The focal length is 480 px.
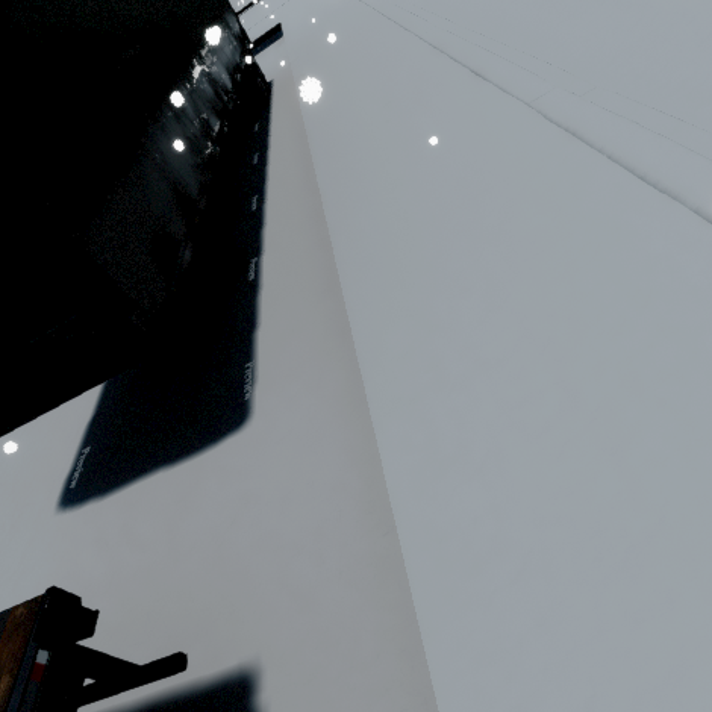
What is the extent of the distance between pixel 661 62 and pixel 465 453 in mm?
5077

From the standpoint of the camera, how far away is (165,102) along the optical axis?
6.79 meters

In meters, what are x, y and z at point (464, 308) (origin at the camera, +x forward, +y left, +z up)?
(3.80, -0.82, 0.34)

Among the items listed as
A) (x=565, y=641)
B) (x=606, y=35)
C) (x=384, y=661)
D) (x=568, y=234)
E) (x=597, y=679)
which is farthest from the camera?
(x=606, y=35)

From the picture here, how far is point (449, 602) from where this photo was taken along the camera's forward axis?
7.62 feet

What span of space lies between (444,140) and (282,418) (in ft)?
12.6

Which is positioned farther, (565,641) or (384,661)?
(384,661)

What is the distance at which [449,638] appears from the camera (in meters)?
2.19

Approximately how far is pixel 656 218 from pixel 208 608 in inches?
169

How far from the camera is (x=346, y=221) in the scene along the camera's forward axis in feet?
19.1

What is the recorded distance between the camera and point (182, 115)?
7.17 metres

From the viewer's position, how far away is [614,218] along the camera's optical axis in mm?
3724

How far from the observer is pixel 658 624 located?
74.6 inches

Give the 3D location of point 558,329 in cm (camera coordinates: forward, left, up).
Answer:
(324, -131, 15)

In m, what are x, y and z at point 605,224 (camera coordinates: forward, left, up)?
(3.73, -1.82, 0.93)

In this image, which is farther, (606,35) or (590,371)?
(606,35)

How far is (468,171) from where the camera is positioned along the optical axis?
5.26m

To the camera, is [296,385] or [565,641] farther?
[296,385]

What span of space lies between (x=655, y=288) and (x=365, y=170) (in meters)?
4.35

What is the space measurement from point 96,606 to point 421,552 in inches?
129

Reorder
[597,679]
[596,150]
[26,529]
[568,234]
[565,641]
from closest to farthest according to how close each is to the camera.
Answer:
1. [597,679]
2. [565,641]
3. [568,234]
4. [596,150]
5. [26,529]

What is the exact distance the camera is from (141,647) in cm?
354

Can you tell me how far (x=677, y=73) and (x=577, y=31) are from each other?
2448mm
